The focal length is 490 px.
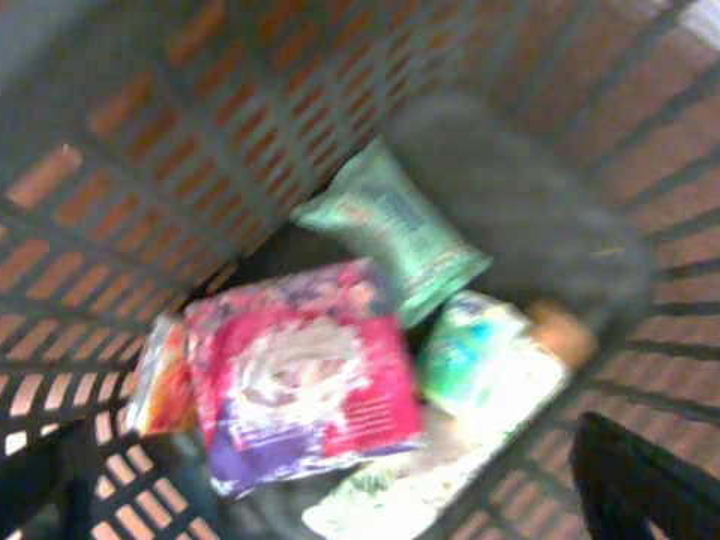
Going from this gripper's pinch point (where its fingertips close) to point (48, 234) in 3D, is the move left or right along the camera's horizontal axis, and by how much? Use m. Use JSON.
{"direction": "left", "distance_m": 0.116}

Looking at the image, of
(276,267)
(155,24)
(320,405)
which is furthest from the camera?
(276,267)

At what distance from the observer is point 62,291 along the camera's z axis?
213 mm

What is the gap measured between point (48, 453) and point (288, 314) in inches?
8.73

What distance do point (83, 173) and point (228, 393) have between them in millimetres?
162

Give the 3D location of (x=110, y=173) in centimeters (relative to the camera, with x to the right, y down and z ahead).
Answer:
(-9.7, -3.8, 18.5)

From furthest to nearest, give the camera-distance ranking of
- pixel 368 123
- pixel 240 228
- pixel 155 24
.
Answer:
pixel 368 123 → pixel 240 228 → pixel 155 24

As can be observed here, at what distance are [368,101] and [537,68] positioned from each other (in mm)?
106

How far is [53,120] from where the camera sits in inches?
5.90

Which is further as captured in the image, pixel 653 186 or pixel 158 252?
pixel 653 186

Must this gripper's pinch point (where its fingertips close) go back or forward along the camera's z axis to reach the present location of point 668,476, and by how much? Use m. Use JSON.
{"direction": "back", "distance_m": 0.024}

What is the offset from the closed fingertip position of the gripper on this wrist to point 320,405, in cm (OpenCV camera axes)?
(-1.9, 4.6, 19.1)

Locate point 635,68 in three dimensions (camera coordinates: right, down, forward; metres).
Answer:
(0.143, -0.105, 0.257)

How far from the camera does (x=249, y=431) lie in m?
0.287

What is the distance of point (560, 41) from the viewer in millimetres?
277

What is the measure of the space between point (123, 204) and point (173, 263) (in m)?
0.073

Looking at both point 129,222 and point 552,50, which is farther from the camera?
point 552,50

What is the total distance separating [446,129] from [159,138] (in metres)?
0.240

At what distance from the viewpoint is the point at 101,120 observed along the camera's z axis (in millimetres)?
164

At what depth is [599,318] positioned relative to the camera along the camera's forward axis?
0.350m

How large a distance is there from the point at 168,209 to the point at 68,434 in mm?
165

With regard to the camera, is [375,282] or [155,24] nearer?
[155,24]

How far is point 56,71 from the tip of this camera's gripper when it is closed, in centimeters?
13.4

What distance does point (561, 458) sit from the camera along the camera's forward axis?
30.1 cm

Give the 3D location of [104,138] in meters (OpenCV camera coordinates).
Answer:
(-0.092, -0.047, 0.170)

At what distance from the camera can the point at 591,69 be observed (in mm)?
277

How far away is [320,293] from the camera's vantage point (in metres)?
0.303
